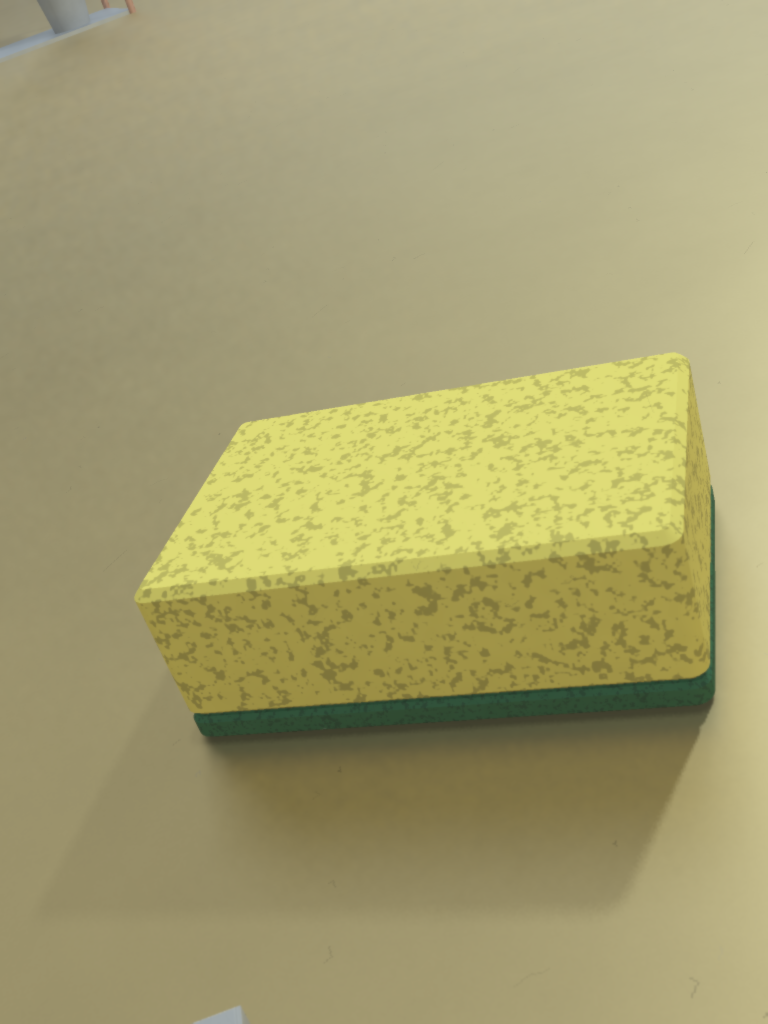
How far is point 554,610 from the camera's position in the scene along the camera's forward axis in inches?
8.80

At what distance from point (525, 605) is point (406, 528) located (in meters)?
0.029

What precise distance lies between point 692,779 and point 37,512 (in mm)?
249

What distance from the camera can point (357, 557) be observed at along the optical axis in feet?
0.763

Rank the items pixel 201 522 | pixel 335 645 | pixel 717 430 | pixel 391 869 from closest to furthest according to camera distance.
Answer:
pixel 391 869 < pixel 335 645 < pixel 201 522 < pixel 717 430

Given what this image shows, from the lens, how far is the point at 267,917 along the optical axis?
0.217 m

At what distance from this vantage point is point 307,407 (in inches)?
15.71

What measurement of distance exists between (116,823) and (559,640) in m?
0.101

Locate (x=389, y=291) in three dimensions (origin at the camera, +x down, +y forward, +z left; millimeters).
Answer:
(-86, 468, -2)

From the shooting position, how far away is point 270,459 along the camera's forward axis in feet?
0.919

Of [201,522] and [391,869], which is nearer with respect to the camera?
[391,869]

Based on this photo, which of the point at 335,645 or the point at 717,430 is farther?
the point at 717,430

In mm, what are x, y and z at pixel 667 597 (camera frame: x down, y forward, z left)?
(15, 216, -51)

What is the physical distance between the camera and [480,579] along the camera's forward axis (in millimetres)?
223

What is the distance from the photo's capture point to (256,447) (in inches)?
11.33

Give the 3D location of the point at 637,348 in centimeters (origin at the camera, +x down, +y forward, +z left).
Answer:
(-5.0, 36.4, -7.7)

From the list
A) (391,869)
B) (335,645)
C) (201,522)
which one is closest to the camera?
(391,869)

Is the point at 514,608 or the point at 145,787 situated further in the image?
the point at 145,787

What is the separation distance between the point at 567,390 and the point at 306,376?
171 millimetres

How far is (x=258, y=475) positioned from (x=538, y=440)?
0.066 meters

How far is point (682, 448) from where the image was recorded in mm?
234

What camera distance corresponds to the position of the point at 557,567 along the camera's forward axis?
0.218 meters

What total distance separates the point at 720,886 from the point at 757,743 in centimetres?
3.3
